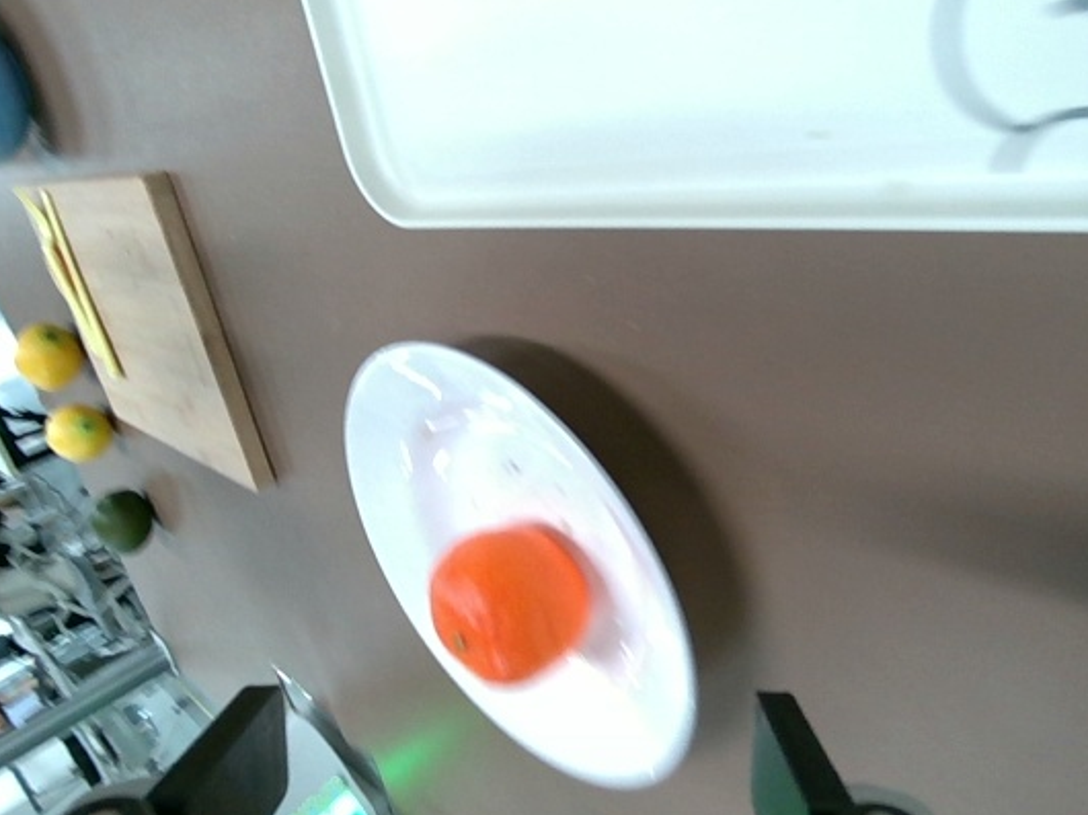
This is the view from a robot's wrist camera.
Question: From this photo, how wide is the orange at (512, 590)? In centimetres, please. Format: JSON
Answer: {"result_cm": 6.9}

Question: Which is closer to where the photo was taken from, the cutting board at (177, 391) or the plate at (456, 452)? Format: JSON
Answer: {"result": "plate"}

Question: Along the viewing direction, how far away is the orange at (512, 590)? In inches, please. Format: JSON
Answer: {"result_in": 13.3}

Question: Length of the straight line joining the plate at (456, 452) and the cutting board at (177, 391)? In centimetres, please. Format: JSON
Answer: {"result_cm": 37.4}

